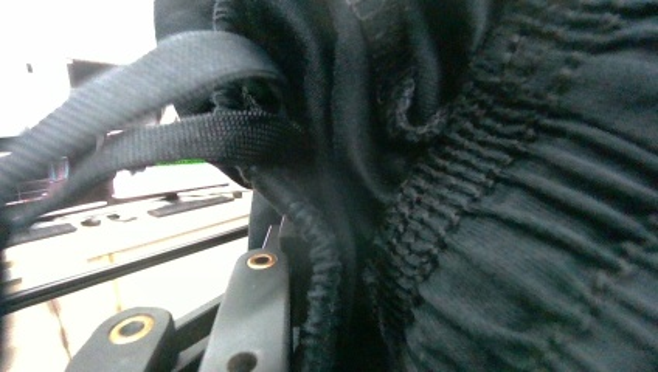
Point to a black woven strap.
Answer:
(177, 130)

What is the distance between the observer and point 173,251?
112.1cm

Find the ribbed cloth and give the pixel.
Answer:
[467, 233]

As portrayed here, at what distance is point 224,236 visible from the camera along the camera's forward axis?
1.267 m

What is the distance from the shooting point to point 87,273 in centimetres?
93.6
